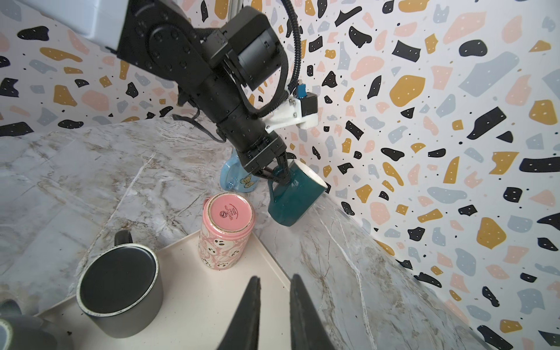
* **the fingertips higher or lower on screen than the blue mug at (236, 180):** Lower
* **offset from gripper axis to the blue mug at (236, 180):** Left: 91 mm / down: 144 mm
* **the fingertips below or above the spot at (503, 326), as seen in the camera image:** Above
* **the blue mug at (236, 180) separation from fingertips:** 400 mm
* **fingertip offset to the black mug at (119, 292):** Left: 181 mm / down: 134 mm / forward: 88 mm
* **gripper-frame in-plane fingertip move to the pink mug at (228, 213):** Left: 75 mm / down: 114 mm
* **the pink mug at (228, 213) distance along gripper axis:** 201 mm
